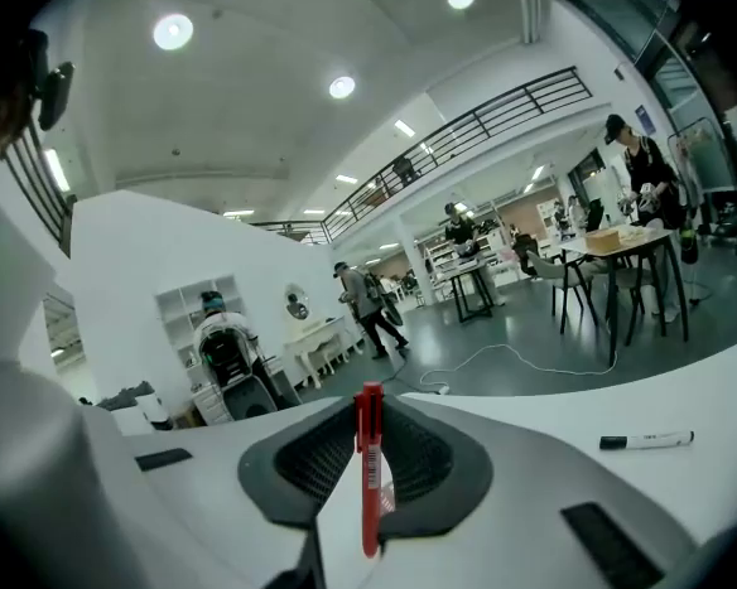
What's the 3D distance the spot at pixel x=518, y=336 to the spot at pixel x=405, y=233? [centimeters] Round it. 339
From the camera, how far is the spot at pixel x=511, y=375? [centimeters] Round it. 124
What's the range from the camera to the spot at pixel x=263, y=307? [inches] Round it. 99
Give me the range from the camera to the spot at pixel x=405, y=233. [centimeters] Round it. 443
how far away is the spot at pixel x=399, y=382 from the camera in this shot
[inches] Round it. 75
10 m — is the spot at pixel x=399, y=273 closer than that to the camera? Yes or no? Yes
